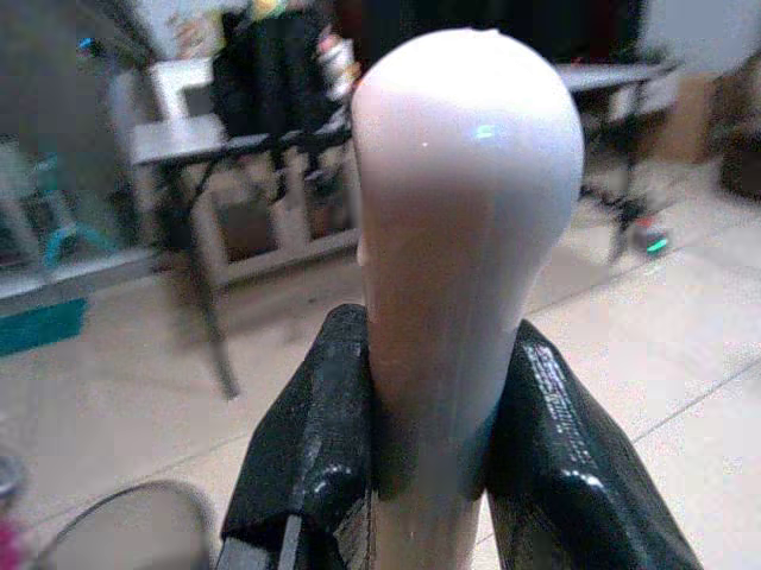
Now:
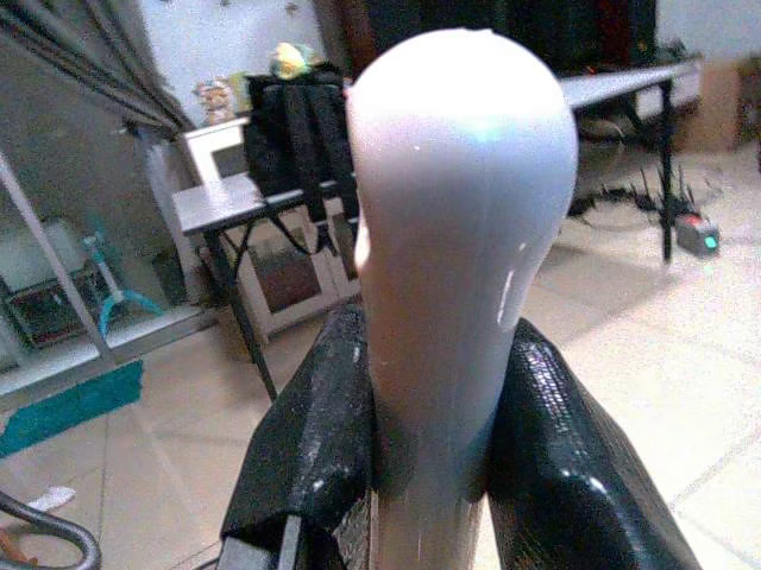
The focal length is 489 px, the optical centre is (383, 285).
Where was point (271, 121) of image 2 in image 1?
[241, 61]
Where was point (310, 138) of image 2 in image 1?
[280, 83]
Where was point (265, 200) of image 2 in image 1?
[228, 141]
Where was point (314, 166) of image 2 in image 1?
[281, 113]
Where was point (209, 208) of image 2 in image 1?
[170, 144]
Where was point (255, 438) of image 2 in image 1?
on the gripper
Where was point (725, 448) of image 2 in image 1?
[640, 432]
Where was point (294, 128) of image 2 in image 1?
[264, 71]
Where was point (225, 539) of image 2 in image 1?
on the gripper
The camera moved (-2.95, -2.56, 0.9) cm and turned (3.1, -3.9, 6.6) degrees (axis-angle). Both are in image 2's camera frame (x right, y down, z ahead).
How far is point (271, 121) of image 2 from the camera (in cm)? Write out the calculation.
Match in image 1: (241, 61)
Lens distortion: small
With the camera's turn undone = (241, 61) rotated by (-3.1, 3.9, -6.6) degrees = (257, 111)
Shift in x = 257 - 271 = -14 px
Pixels from centre = 257 - 383 = -126 px
Depth = (focal length * move right - pixels from centre * move ahead) / shift = (489 * (-2.95) - (-126) * 0.9) / (-14) = (-1442.55 - (-113.4)) / (-14) = -1329.15 / (-14) = 94.9 cm
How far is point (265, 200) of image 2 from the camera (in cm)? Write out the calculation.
Match in image 1: (228, 141)
Lens distortion: small
With the camera's turn undone = (228, 141) rotated by (-3.1, 3.9, -6.6) degrees = (252, 188)
Shift in x = 252 - 265 = -13 px
Pixels from centre = 252 - 383 = -131 px
Depth = (focal length * move right - pixels from centre * move ahead) / shift = (489 * (-2.95) - (-131) * 0.9) / (-13) = (-1442.55 - (-117.9)) / (-13) = -1324.65 / (-13) = 101.9 cm
